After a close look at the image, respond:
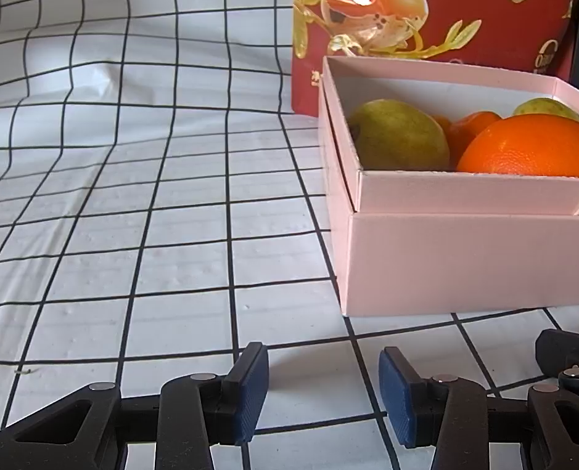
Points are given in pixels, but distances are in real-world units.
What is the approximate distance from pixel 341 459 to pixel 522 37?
0.343 m

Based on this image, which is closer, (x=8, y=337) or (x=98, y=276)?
(x=8, y=337)

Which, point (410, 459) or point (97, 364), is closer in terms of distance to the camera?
point (410, 459)

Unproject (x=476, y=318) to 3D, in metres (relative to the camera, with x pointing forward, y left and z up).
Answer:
(0.192, -0.083, -0.037)

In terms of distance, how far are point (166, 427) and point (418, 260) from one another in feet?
0.426

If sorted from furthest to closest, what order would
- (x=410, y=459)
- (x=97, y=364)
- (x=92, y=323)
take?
(x=92, y=323)
(x=97, y=364)
(x=410, y=459)

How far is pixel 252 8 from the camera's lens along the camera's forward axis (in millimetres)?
405

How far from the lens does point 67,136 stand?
1.156ft

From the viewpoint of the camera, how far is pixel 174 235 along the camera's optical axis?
25.1cm

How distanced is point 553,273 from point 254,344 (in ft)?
0.452

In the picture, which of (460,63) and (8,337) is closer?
(8,337)

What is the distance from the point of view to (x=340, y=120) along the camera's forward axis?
20.8 cm

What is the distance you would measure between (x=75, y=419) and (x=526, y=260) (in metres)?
0.178

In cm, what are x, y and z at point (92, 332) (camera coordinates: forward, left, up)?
(18.8, 8.8, -4.3)

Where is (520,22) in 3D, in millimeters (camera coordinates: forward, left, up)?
(311, -184, 175)

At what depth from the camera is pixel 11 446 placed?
0.064m

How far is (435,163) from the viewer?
0.230 meters

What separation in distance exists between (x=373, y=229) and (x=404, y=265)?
0.075 ft

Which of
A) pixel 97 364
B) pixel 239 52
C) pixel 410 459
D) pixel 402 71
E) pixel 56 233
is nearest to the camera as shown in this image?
pixel 410 459

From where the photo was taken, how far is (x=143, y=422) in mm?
89

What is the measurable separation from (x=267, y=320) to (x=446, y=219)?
86 mm

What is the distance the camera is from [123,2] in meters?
0.386

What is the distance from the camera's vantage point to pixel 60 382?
16.4cm
